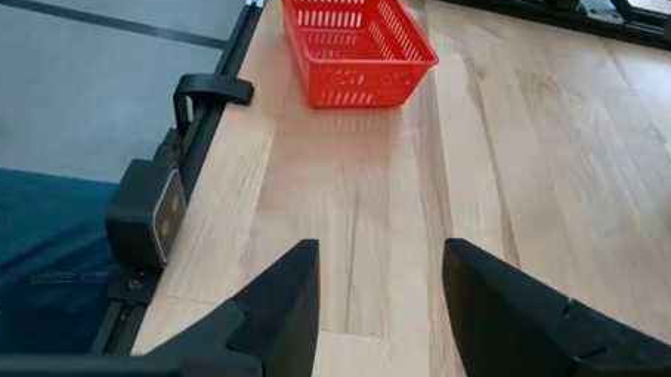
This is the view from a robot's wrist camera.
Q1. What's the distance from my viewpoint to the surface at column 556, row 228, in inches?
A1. 14.3 in

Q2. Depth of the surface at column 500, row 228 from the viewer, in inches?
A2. 13.8 in

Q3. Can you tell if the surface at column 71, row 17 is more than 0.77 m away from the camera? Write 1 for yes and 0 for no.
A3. 1

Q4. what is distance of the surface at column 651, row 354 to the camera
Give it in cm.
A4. 5.9 cm

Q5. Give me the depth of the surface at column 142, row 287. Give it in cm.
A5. 27.1 cm

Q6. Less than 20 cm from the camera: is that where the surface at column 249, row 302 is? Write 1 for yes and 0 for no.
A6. 1

